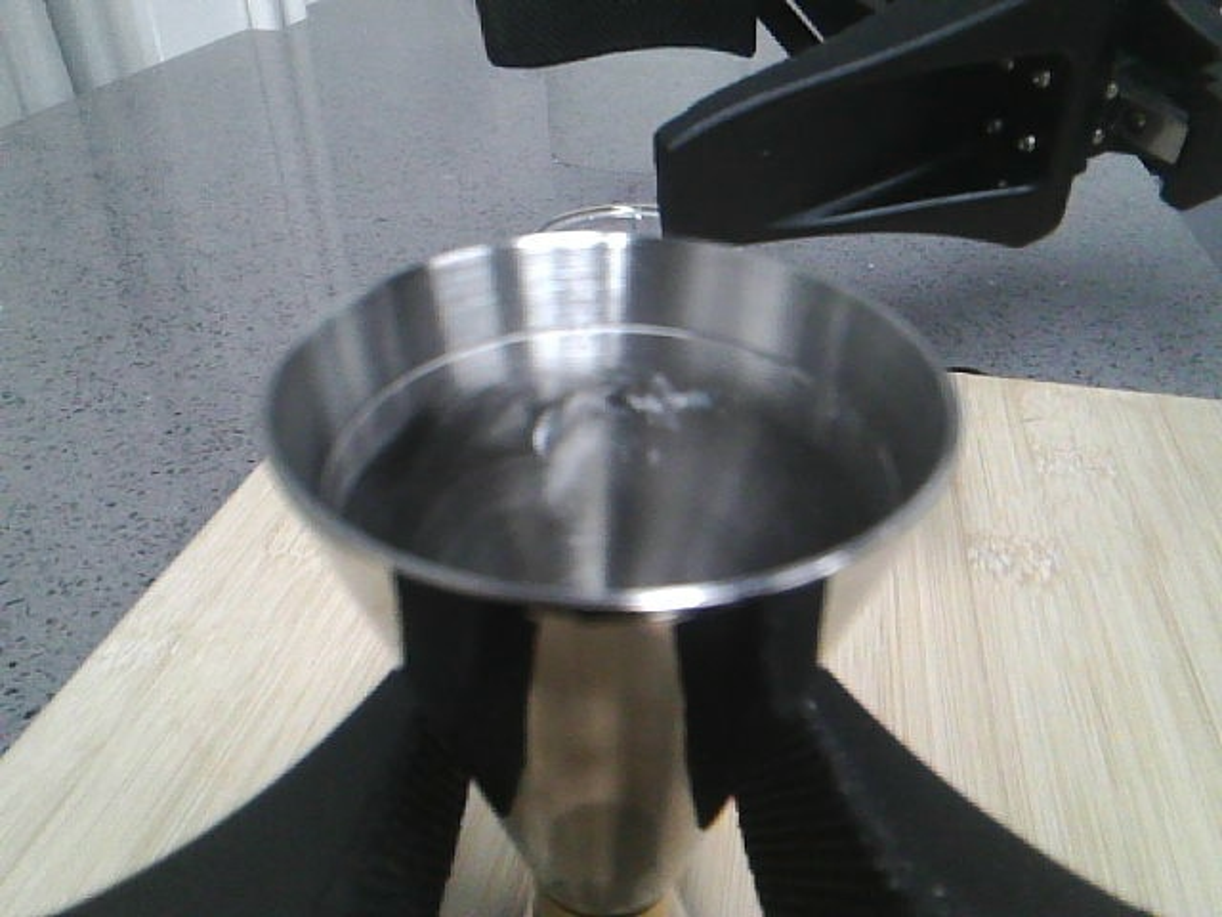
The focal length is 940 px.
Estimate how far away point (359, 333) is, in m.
0.083
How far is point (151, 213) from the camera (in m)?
0.440
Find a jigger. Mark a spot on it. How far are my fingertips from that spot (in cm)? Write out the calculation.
Where the fingertips would meet: pixel (608, 688), depth ≈ 11.6 cm
Jigger: pixel (608, 467), depth ≈ 9.7 cm
Forward = object depth - fingertip depth = 9.7 - 11.6 = -1.9 cm
Right of the fingertips ≈ 0.0 cm
Down from the fingertips ≈ -2.8 cm
Distance = sqrt(forward^2 + right^2 + down^2) = sqrt((-1.9)^2 + 0.0^2 + (-2.8)^2) = 3.4 cm
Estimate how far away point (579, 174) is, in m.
0.490
